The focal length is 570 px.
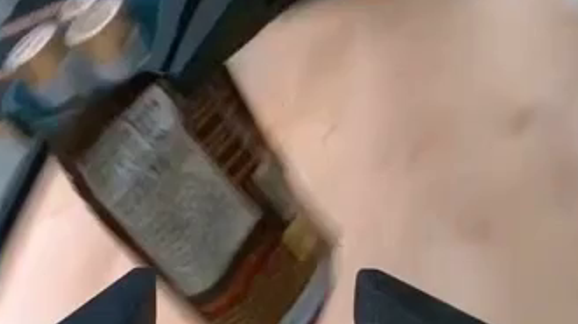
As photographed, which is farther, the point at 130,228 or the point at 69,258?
the point at 69,258

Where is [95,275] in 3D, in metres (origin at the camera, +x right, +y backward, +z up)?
(-0.161, -0.452, -0.095)

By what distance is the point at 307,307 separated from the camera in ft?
0.711

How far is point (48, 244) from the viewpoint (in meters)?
0.507

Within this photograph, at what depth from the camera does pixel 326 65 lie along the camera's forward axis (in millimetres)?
503

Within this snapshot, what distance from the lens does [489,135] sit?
385 millimetres

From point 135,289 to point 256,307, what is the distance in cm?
12.0

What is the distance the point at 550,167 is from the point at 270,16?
221 millimetres

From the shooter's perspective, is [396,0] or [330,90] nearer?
[330,90]

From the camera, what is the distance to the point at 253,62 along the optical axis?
558 millimetres

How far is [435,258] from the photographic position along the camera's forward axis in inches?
13.42

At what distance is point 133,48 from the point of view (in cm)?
51.5

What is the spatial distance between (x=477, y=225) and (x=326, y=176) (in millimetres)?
114

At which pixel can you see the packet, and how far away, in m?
[198,216], 0.190 m

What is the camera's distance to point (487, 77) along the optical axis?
41.8 cm

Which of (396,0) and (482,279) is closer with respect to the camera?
(482,279)

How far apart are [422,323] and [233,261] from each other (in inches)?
4.87

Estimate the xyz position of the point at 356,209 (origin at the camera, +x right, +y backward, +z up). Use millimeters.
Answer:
(44, -388, -32)
